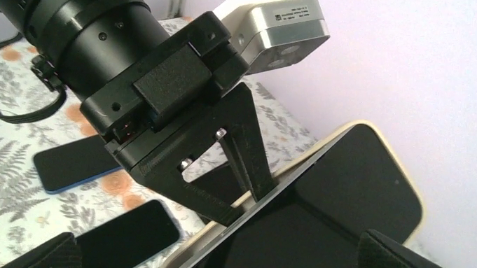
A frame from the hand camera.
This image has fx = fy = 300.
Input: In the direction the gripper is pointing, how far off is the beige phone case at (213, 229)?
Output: 0.045 m.
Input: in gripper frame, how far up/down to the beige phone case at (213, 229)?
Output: 0.030 m down.
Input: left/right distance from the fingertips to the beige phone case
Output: 0.004 m to the left.
